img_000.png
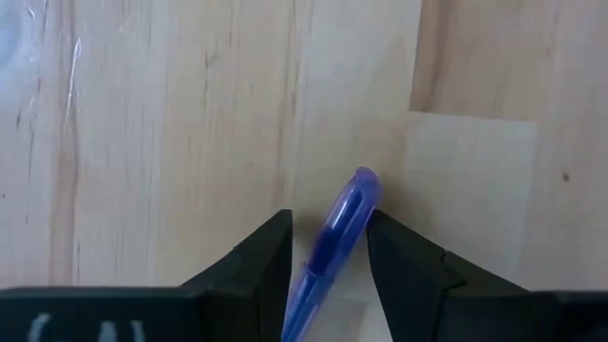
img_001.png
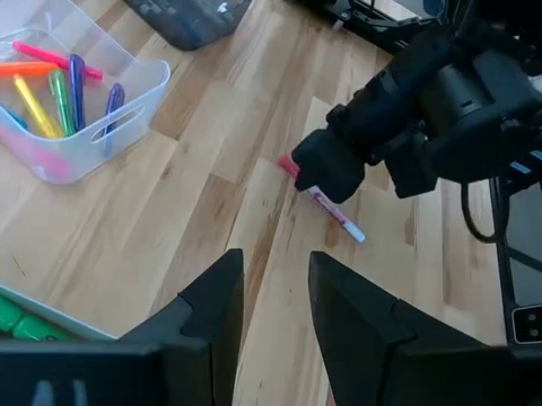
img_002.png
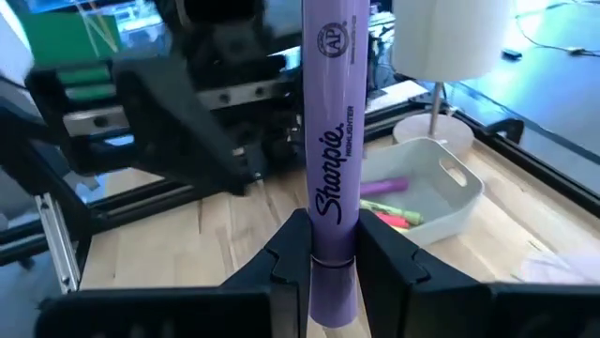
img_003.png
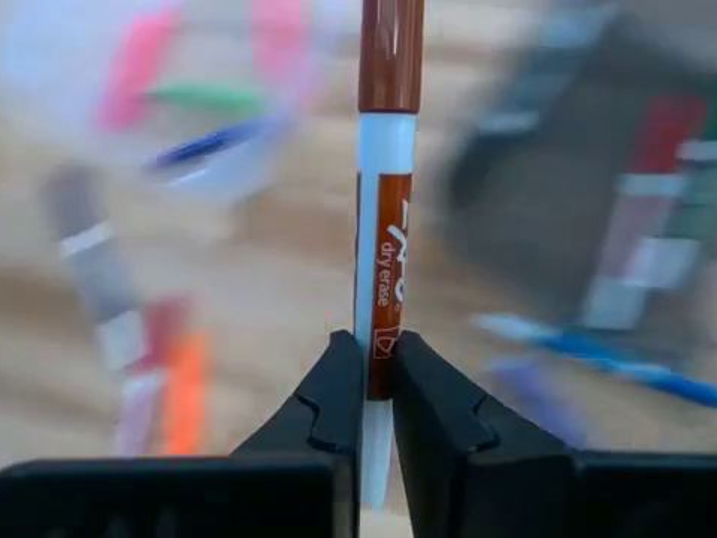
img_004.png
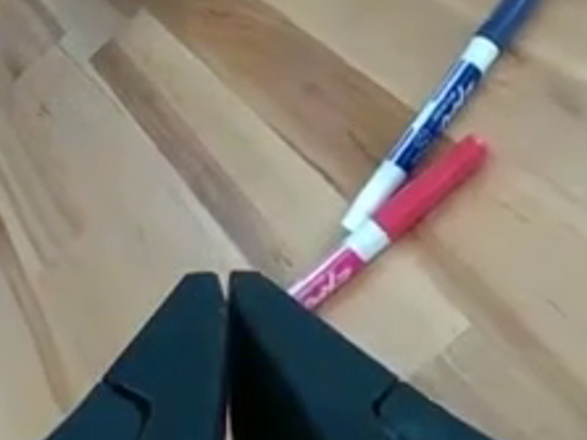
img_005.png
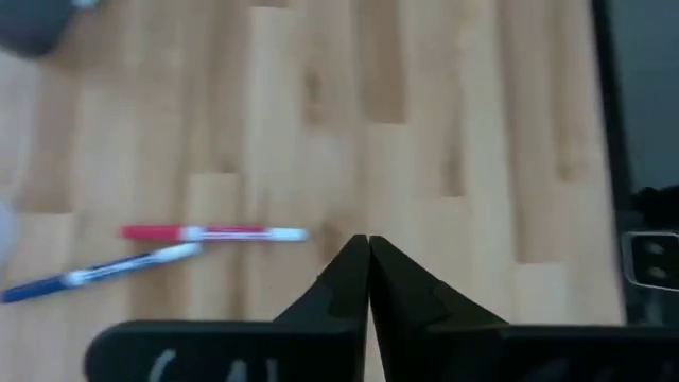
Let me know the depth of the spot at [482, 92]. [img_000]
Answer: Measured from the camera, the spot at [482, 92] is 9.5 cm away.
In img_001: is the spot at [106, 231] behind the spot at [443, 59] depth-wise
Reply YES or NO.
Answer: YES
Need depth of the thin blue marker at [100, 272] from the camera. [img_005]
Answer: Looking through the camera, the thin blue marker at [100, 272] is about 24.4 cm away.
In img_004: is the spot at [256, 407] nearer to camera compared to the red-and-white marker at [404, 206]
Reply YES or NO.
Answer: YES
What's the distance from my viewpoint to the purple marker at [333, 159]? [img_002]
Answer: The purple marker at [333, 159] sits 8.4 cm from the camera.
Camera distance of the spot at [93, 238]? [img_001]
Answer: The range from the camera to the spot at [93, 238] is 30.9 cm.
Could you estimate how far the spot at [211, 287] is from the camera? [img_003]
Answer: Measured from the camera, the spot at [211, 287] is 29.6 cm away.
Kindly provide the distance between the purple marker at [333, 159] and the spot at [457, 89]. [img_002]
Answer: The real-world distance between the purple marker at [333, 159] and the spot at [457, 89] is approximately 286.9 cm.
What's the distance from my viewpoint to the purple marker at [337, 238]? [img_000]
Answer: Measured from the camera, the purple marker at [337, 238] is 9.5 cm away.
